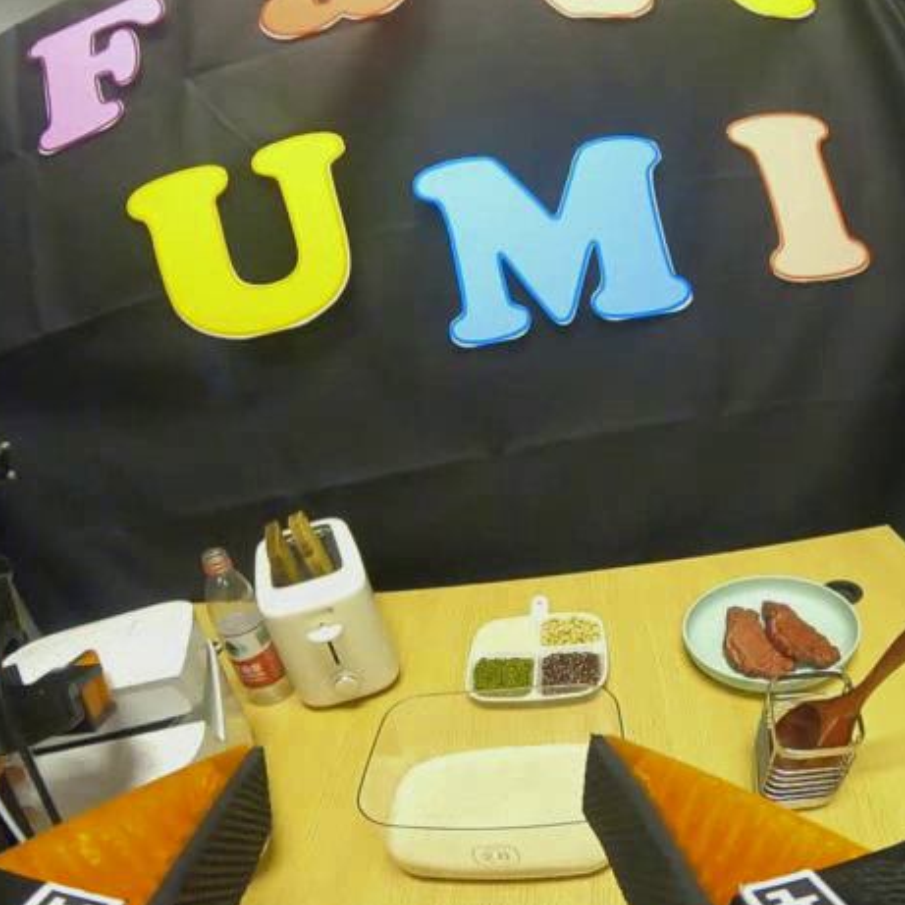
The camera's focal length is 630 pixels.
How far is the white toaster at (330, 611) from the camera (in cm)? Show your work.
Physical span ≈ 11.7 cm
Edge pixels: (270, 633), (372, 596)
Span in pixels = √((372 − 270)² + (633 − 596)²) = 109 px
Depth = focal length × physical span ÷ span in pixels = 630 × 11.7 ÷ 109 = 67.6 cm
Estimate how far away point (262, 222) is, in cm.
78.5
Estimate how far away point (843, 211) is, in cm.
69.6
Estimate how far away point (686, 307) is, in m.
0.802
